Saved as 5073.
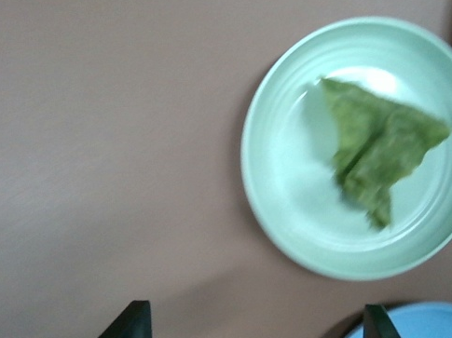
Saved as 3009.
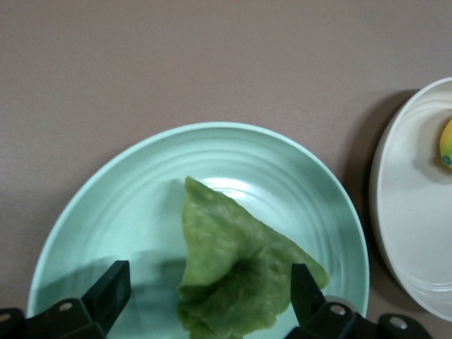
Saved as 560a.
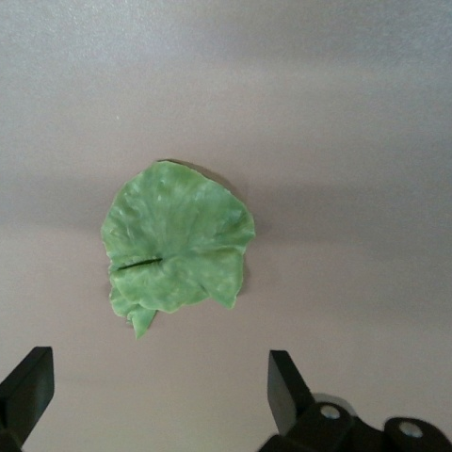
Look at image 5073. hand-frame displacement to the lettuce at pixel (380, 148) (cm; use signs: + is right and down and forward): [8.5, -8.0, 11.4]
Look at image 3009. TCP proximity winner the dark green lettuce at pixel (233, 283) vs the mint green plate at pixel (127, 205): dark green lettuce
